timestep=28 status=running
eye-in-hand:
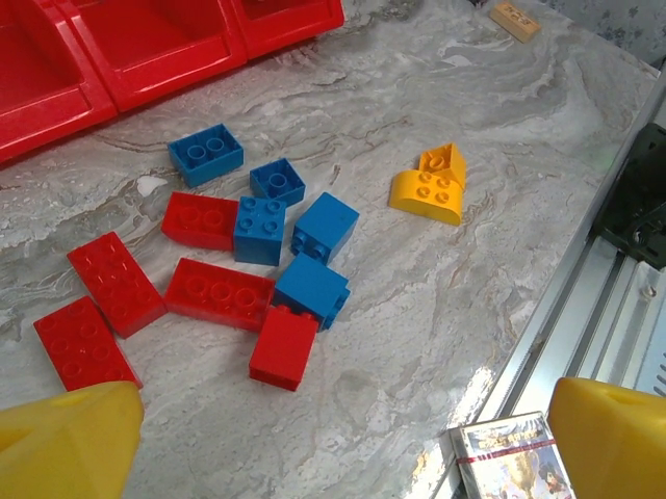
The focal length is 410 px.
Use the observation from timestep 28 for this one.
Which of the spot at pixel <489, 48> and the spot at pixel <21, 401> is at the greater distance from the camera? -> The spot at pixel <489, 48>
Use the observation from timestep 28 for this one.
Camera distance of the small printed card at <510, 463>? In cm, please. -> 24.3 centimeters
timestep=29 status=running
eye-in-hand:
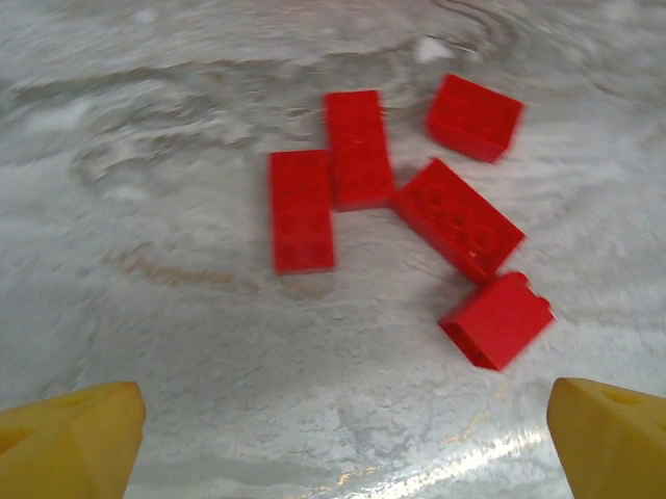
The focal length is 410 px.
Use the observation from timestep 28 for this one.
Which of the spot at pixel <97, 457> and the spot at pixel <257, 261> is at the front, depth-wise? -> The spot at pixel <97, 457>
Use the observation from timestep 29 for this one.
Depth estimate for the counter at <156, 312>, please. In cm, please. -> 21.5 centimeters
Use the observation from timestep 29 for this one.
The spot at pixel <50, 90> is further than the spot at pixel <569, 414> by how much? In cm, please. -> 15.3 centimeters
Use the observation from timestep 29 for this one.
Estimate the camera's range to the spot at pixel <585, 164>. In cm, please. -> 24.4 centimeters
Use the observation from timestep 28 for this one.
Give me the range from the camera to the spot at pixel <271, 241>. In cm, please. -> 27.0 centimeters
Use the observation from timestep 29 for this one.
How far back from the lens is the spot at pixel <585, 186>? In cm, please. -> 24.1 centimeters
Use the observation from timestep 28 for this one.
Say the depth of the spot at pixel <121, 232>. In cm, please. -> 29.1 centimeters
